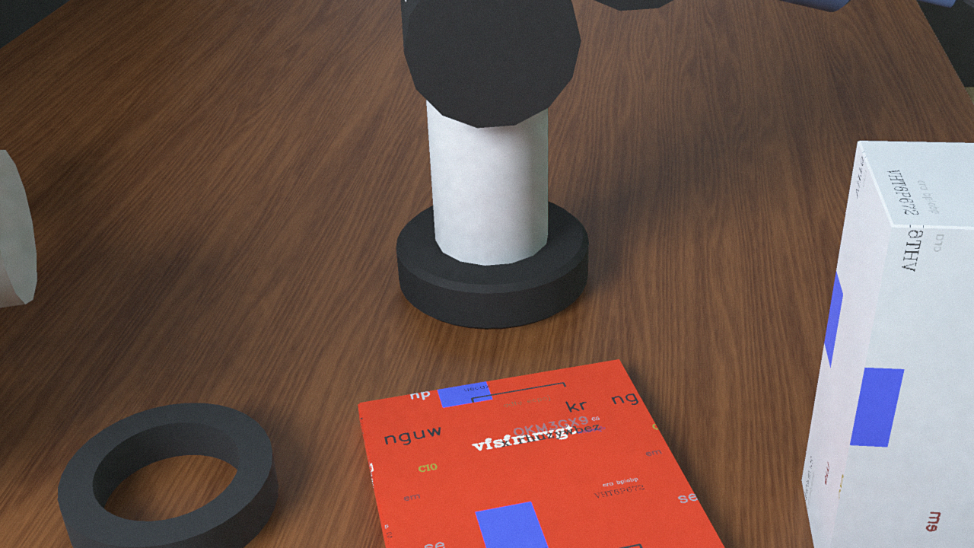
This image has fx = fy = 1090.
Which of these two is further from the camera: pixel <69, 482>, pixel <65, 186>? Answer in a sentence.
Answer:
That's pixel <65, 186>.
What is the direct line distance between pixel <216, 257> and pixel <69, 482> in cm? Tell me briefly.
Answer:
About 26.5 cm apart.
camera to pixel <216, 257> distance pls
Report lengths in cm. Tell me briefly.
Answer:
Estimated at 80.7 cm.
